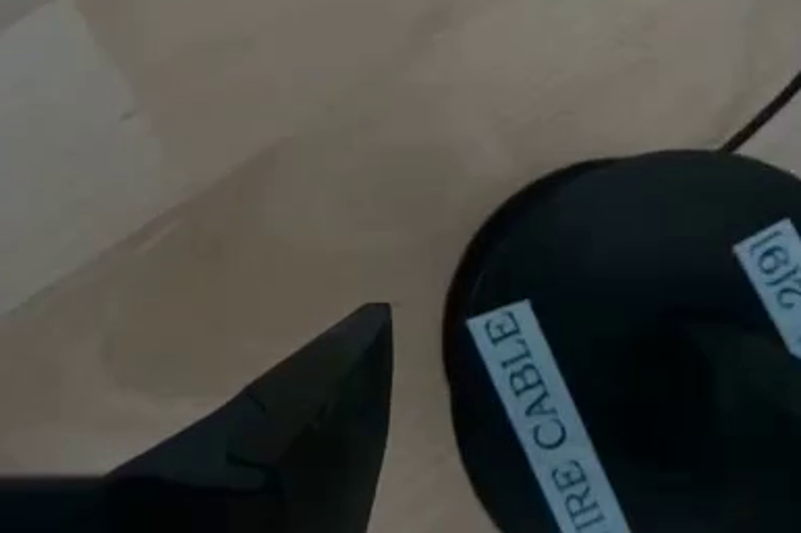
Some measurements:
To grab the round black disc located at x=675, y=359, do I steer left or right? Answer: Right, no doubt.
